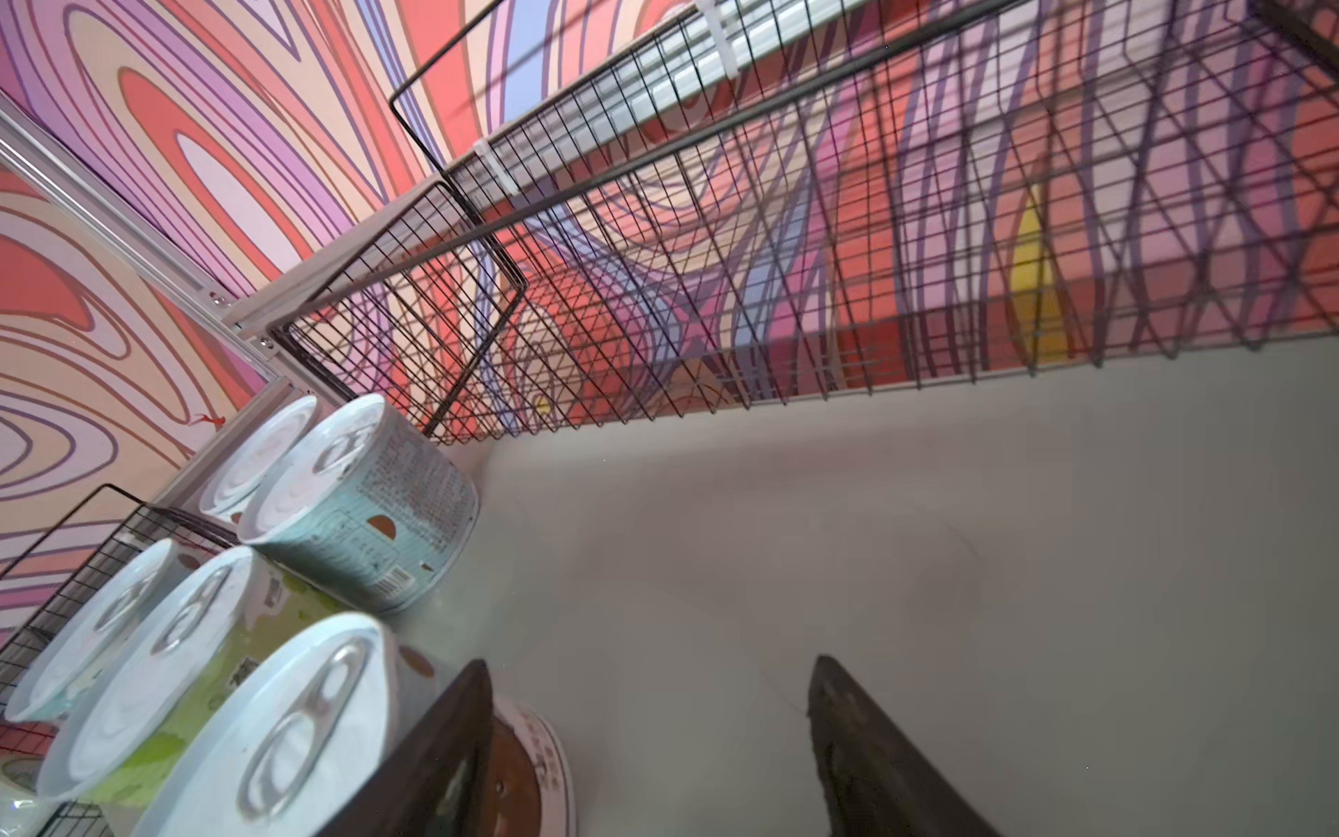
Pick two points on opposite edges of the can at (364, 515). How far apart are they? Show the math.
Actual size ≈ 9.3 cm
Opposite edges: (292, 449), (436, 581)
Size in the image = √((436 - 292)² + (581 - 449)²) = 195 px
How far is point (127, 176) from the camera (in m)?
0.46
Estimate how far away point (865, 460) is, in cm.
14.4
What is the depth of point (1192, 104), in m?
0.21
